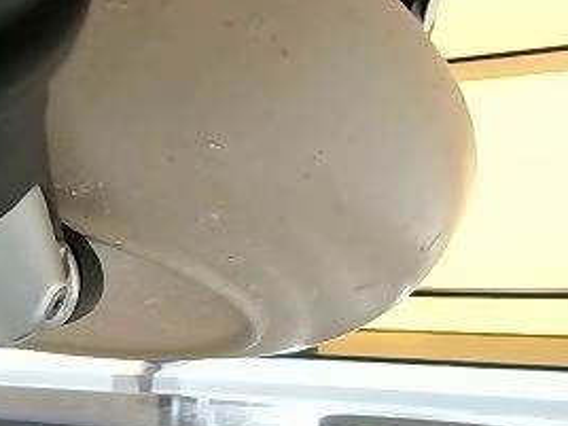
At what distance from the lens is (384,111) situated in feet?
0.303

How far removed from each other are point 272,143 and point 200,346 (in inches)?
4.22

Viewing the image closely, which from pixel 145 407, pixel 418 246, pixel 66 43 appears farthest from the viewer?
pixel 145 407

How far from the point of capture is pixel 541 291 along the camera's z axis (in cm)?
58.4

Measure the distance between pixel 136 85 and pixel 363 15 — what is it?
0.030 metres

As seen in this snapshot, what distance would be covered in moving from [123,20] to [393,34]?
36 mm

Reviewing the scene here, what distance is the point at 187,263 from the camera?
0.361ft

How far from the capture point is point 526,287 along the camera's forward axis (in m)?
0.586

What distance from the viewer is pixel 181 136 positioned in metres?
0.082

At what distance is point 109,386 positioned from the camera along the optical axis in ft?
1.784

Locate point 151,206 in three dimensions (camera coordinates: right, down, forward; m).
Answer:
(-0.019, -0.001, 0.093)

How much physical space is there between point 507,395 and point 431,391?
0.164 ft

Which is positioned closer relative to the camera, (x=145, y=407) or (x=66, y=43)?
(x=66, y=43)

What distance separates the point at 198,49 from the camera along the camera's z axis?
7.6 cm

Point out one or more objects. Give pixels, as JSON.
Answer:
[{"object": "plate", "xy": [251, 140]}]

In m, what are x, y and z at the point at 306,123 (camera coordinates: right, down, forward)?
(0.003, -0.012, 0.086)

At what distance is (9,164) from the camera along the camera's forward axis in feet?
0.235
